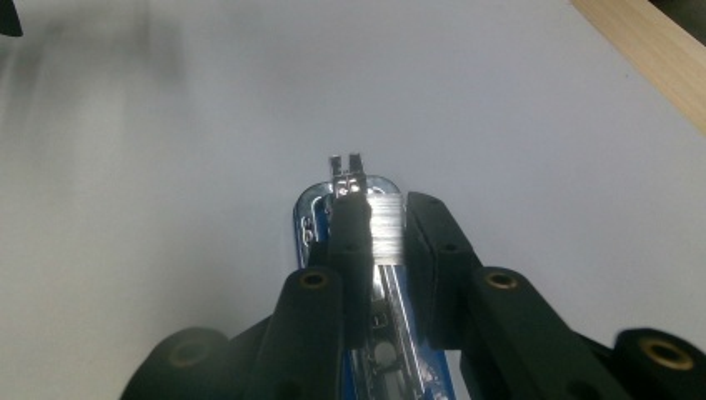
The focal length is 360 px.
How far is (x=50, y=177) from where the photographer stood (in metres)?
0.210

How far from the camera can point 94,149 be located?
22.2cm

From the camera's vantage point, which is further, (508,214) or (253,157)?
(253,157)

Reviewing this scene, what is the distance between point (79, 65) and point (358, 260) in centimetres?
30.0

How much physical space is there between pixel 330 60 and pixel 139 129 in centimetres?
13.6

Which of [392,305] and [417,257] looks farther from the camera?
[392,305]

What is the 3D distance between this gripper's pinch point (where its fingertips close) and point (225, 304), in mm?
97

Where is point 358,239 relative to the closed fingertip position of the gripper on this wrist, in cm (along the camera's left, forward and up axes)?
(0.7, -3.0, -0.2)

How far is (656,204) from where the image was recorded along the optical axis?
0.191 meters

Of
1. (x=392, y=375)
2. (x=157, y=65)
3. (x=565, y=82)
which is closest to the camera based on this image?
(x=392, y=375)

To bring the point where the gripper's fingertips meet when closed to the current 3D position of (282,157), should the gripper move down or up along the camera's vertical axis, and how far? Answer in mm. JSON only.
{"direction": "up", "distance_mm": 31}

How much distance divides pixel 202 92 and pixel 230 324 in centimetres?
16.2

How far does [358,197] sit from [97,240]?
158 mm

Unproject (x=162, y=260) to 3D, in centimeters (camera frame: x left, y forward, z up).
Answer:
(9.5, 18.0, -3.1)

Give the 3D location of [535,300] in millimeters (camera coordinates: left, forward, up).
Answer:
(-32, 63, -18)

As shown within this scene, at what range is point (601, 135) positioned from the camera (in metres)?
0.217

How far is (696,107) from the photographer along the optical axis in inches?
10.02

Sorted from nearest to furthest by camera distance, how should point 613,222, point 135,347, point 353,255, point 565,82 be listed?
point 353,255 < point 135,347 < point 613,222 < point 565,82

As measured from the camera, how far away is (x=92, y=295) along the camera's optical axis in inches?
6.74

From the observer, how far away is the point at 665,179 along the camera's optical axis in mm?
199

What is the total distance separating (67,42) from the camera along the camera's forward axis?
28.2 cm

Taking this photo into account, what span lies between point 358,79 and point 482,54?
94 mm

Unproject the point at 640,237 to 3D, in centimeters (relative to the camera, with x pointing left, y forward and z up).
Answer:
(-14.5, 18.1, -1.9)

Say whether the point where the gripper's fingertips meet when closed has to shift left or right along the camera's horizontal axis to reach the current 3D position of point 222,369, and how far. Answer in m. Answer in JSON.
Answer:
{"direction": "left", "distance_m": 0.029}

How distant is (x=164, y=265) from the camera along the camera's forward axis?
7.03 inches

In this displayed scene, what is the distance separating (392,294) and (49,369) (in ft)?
0.505

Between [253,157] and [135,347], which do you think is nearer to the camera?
[135,347]
